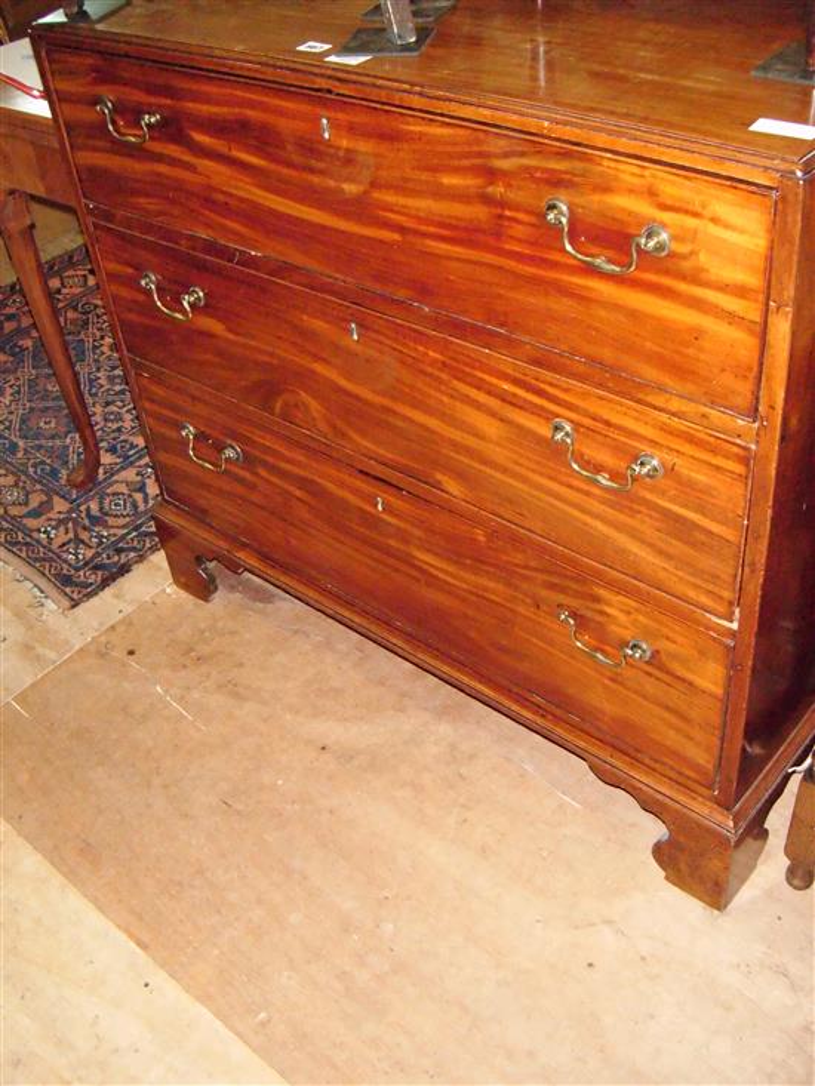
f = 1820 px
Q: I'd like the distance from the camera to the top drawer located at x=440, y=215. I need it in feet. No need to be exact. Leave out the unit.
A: 6
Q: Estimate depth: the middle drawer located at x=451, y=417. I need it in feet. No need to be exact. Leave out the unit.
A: 7
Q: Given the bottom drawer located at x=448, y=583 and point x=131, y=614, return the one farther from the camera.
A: point x=131, y=614
